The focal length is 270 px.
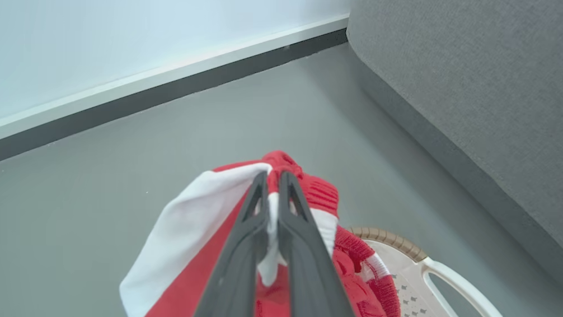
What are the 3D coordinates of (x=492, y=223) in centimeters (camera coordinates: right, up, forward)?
(33.8, -10.4, 42.6)

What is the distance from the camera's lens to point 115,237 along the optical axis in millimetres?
359

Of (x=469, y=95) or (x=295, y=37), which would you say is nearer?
(x=469, y=95)

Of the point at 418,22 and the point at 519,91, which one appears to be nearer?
the point at 519,91

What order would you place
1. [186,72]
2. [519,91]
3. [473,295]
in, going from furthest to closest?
[186,72]
[519,91]
[473,295]

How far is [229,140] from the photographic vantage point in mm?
468

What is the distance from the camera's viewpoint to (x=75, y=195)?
0.383 meters

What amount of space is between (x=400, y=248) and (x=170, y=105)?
44.1cm

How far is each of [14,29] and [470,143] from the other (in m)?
0.590

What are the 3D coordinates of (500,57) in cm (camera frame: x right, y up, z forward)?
(23.0, 10.6, 28.5)

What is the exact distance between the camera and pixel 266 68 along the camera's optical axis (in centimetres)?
57.0

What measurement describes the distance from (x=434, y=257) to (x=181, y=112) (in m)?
0.477

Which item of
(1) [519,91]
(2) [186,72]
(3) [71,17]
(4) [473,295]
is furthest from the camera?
(2) [186,72]

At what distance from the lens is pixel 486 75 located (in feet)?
0.990

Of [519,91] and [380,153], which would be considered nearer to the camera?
[519,91]

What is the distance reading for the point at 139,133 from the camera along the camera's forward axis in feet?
1.492

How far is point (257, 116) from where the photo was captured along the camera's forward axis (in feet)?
1.647

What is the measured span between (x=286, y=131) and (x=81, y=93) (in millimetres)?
336

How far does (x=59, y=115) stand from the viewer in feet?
1.323

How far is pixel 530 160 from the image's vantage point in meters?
0.295

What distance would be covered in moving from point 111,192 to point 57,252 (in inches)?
4.12

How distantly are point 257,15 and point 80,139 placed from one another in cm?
37.2

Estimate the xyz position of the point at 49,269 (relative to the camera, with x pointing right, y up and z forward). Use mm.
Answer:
(-305, -146, 324)
